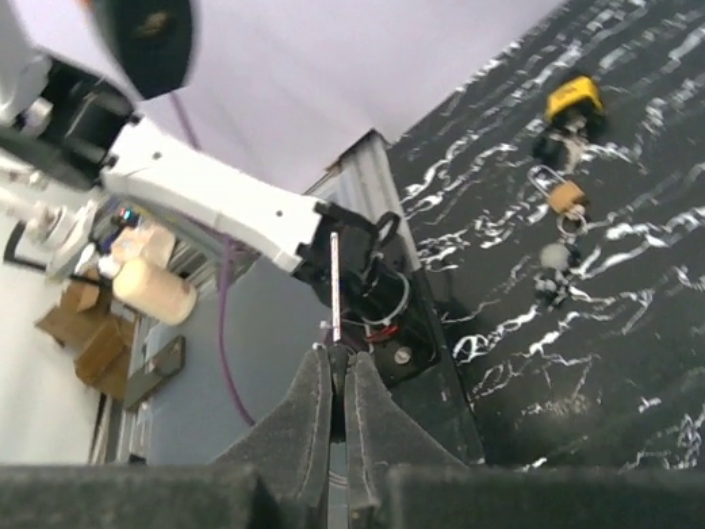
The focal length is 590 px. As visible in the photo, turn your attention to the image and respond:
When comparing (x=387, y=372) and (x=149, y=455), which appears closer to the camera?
(x=387, y=372)

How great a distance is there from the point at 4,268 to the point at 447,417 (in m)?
2.700

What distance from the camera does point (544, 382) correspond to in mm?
487

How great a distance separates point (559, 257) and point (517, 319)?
0.067 m

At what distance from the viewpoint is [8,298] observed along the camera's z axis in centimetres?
258.2

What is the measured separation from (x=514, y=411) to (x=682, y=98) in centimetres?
32.7

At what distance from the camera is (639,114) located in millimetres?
566

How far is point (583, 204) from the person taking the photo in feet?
1.816

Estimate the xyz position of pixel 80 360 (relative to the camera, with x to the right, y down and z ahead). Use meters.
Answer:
(-1.211, 0.429, 2.579)

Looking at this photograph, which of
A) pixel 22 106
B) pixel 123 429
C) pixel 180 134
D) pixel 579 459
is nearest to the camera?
pixel 579 459

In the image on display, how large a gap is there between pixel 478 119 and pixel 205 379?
0.518 metres

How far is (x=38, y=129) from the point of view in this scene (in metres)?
0.501

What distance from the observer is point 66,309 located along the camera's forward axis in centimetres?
260.7

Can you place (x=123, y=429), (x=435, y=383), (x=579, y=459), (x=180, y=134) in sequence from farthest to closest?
1. (x=123, y=429)
2. (x=180, y=134)
3. (x=435, y=383)
4. (x=579, y=459)

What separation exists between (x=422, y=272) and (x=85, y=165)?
356mm

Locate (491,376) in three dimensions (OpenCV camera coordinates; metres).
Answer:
(0.125, 0.101, 0.524)

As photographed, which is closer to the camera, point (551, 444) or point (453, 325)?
point (551, 444)

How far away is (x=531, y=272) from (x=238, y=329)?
45.6cm

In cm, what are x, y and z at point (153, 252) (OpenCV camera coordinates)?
(-35.3, -2.1, 103.9)

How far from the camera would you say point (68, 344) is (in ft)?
8.700

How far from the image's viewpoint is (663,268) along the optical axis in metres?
0.470

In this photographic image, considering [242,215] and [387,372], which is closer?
[242,215]

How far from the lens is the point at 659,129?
54.1 cm
